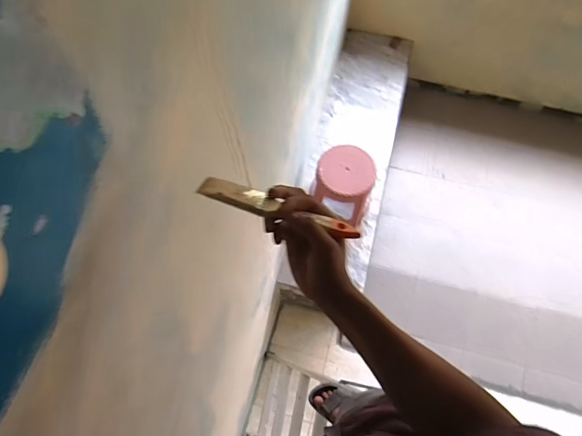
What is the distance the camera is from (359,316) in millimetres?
417

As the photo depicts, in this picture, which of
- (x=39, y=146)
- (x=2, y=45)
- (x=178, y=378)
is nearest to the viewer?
(x=2, y=45)

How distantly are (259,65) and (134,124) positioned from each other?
0.56 metres

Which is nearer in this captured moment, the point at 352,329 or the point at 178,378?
the point at 352,329

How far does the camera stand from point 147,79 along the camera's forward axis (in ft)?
1.37

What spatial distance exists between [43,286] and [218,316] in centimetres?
73.4

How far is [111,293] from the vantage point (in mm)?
467

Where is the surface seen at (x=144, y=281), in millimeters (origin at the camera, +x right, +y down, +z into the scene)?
(-206, 89, 545)

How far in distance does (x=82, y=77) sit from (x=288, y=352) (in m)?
2.43

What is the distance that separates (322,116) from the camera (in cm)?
238.5

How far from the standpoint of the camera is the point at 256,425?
93.57 inches

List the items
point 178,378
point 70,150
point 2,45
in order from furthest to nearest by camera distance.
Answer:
point 178,378
point 70,150
point 2,45

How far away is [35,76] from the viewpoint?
28.4cm

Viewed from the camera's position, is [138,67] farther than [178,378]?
No

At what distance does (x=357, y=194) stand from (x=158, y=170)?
1485mm

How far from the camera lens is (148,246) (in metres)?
0.53

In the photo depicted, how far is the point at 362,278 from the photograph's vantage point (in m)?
2.14

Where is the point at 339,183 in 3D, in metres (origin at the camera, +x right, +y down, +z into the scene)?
(0.235, -0.172, 1.909)

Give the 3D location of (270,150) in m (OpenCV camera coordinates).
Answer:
(-0.063, -0.210, 1.198)

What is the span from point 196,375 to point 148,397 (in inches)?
11.58

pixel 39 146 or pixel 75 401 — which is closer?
pixel 39 146

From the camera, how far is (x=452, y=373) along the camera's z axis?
398 millimetres

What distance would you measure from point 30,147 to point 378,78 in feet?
8.43
